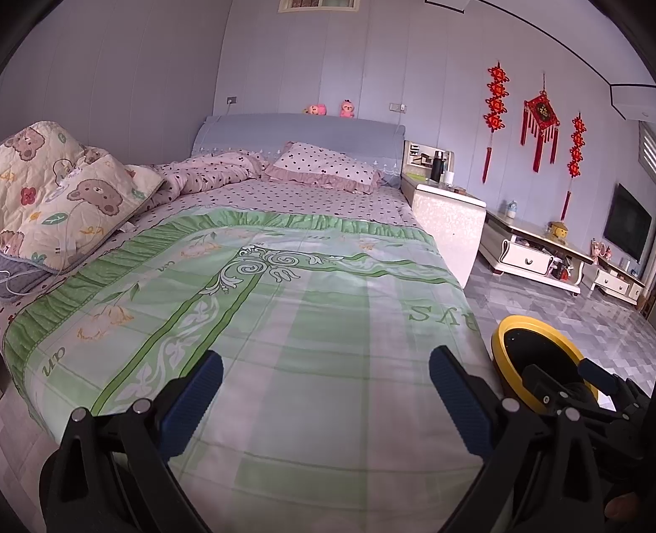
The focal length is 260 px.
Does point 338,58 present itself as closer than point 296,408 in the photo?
No

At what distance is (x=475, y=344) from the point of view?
15.01 inches

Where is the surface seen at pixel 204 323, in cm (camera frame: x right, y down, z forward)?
(-19.8, 9.0, 37.2)

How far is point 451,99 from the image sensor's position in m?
1.92

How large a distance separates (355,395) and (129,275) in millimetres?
531

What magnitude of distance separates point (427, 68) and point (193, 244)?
2.59 metres

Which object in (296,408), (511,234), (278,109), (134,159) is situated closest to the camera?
(296,408)

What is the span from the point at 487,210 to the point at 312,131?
179.9cm

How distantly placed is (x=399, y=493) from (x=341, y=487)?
0.06 m

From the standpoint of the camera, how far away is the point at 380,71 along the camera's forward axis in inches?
76.40

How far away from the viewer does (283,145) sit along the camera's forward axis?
2043 millimetres

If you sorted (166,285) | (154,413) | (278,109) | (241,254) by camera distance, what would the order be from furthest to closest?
(278,109), (241,254), (166,285), (154,413)

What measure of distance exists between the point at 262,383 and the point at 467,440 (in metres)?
0.27

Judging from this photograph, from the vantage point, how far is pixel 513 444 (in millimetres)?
44

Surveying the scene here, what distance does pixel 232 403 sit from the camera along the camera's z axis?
0.25 m

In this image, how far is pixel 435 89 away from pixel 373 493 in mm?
2789

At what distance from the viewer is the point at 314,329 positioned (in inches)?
15.61

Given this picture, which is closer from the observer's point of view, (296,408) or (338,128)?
(296,408)

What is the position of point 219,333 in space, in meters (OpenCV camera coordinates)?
(-0.164, 0.100, 0.358)

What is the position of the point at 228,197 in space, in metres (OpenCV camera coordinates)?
(-0.480, -0.338, 1.162)

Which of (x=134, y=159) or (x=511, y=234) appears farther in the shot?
(x=511, y=234)

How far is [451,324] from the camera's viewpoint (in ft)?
1.39

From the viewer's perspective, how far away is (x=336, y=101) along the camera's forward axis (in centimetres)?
214.3
